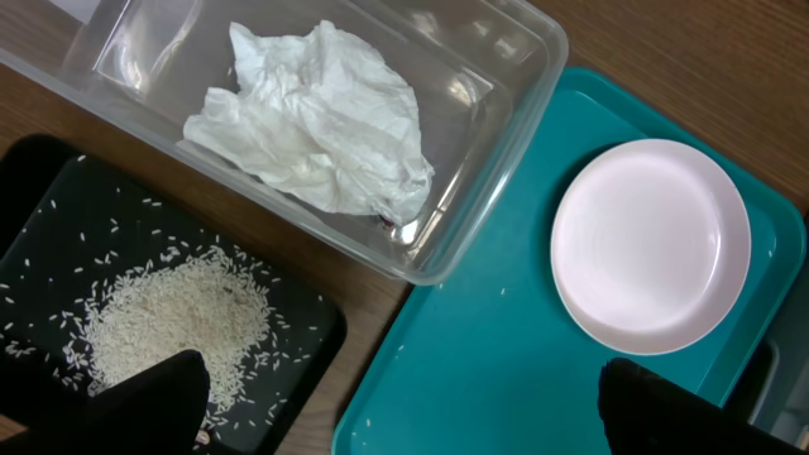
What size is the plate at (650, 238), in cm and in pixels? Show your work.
Real size ≈ 19.2 cm
Edges: (650, 139), (650, 354)
Size in the image = 354 − 139 = 215 px
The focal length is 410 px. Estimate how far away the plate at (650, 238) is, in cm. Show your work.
Distance = focal length × real size ÷ size in the image = 410 × 19.2 ÷ 215 = 36.6 cm
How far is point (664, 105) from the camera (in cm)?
37.5
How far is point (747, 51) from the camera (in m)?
0.38
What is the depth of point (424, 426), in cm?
35.8
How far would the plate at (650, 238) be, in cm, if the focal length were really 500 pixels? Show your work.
Distance = focal length × real size ÷ size in the image = 500 × 19.2 ÷ 215 = 44.7 cm
